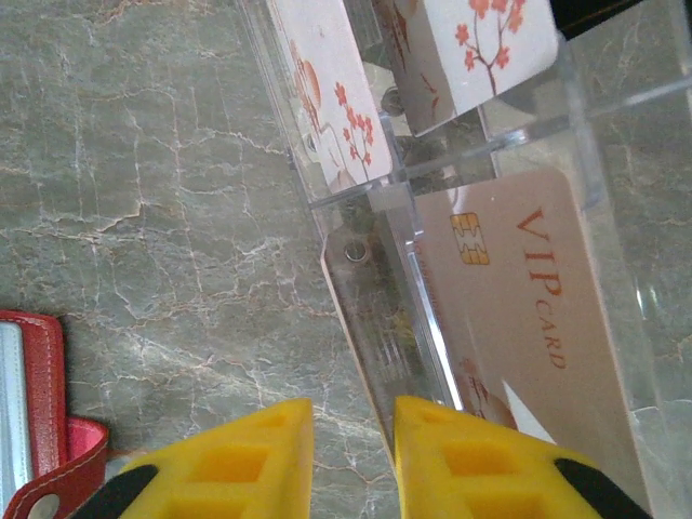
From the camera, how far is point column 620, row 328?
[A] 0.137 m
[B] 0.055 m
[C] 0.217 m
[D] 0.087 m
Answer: [A]
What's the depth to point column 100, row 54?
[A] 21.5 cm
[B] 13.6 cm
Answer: [B]
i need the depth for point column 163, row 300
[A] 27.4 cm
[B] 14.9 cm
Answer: [B]
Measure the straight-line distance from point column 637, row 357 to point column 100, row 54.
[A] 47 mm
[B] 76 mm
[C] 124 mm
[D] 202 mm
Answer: [D]
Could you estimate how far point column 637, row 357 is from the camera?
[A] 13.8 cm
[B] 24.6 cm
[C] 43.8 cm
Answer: [A]
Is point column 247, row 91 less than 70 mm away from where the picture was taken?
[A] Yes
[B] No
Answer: [B]
